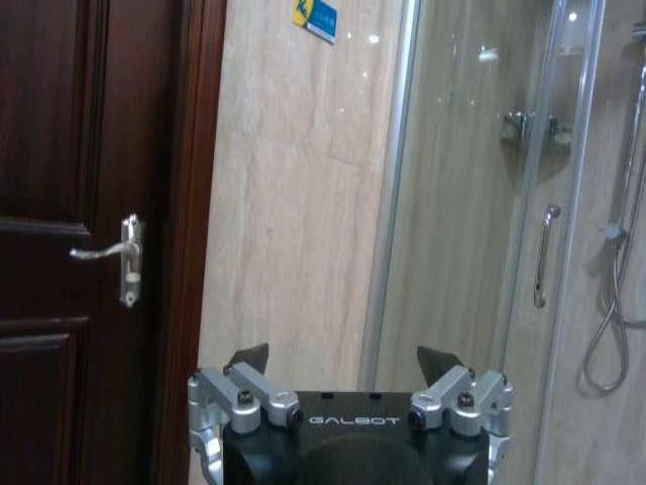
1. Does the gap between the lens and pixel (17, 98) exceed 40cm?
yes
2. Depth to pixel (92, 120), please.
64.9cm
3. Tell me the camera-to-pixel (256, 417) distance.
13.0cm
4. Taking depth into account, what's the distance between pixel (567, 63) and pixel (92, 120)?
96.2cm
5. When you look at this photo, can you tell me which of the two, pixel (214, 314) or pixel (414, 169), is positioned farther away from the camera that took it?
pixel (414, 169)
